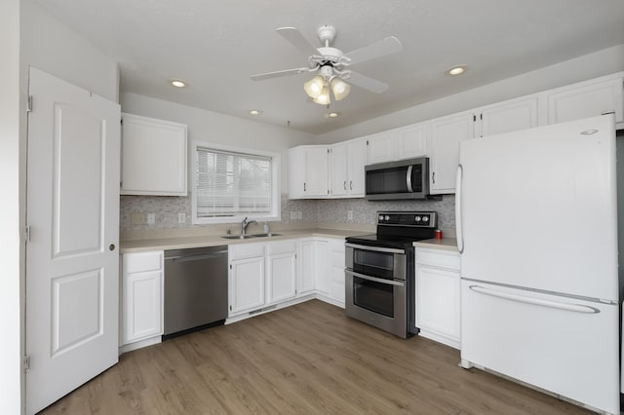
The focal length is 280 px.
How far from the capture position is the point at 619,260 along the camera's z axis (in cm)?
205

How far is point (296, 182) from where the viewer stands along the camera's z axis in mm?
4289

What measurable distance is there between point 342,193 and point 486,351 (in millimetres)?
2397

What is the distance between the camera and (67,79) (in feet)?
6.56

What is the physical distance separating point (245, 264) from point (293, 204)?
61.0 inches

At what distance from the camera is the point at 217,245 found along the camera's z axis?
298 cm

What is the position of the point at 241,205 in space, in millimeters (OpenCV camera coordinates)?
(-994, -34, 3990)

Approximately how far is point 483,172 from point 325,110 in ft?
6.99

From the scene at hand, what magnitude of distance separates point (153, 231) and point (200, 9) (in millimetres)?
2289

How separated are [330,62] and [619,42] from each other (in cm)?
231

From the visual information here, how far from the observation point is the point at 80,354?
2014 mm

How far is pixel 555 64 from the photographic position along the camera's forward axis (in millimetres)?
2504

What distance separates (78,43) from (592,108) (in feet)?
12.5

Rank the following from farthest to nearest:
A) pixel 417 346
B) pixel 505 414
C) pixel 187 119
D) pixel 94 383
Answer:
pixel 187 119, pixel 417 346, pixel 94 383, pixel 505 414

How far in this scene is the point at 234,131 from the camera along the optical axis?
12.7 feet

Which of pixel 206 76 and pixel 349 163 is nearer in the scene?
pixel 206 76

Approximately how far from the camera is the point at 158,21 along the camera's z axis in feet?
6.20

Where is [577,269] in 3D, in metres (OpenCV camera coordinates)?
(1.65, 0.38, 1.76)

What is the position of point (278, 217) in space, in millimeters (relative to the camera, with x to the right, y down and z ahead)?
(-512, 156, 4324)

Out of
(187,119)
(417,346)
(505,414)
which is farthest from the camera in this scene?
(187,119)

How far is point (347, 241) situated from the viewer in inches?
130

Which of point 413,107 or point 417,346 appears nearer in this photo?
point 417,346
